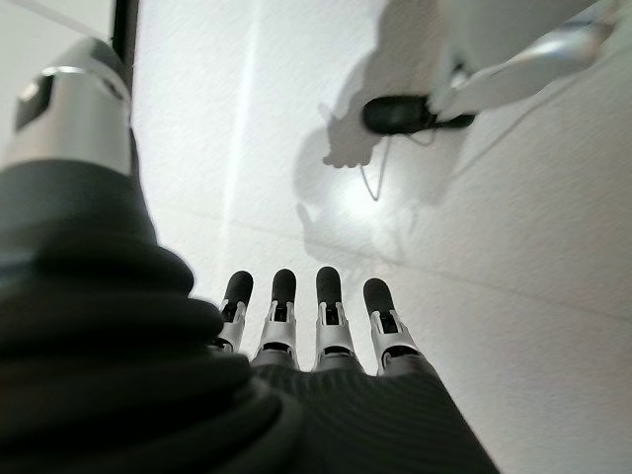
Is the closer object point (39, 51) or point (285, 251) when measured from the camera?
point (39, 51)

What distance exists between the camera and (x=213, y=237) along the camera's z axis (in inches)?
26.18

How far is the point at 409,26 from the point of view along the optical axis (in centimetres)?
52.4

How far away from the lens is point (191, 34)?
60.8cm

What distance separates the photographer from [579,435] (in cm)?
60.0

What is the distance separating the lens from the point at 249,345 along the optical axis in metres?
0.687

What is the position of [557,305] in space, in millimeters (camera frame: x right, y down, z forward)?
(468, 151, 570)

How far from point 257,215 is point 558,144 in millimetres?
536

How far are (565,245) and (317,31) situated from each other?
567 millimetres

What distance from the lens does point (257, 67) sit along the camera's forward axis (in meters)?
0.588

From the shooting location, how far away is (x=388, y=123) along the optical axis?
21.64 inches

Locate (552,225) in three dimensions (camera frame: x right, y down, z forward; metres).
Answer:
(0.443, 0.008, 0.548)

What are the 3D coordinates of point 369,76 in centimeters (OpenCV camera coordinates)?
(13.1, -25.2, 55.0)

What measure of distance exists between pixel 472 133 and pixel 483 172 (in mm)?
70

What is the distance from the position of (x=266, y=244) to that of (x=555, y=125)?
0.541 meters

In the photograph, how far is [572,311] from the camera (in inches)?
22.30

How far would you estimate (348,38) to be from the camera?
1.783ft

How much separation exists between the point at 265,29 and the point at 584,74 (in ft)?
1.735

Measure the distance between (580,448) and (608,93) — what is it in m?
0.646

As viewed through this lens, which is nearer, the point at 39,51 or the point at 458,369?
the point at 39,51
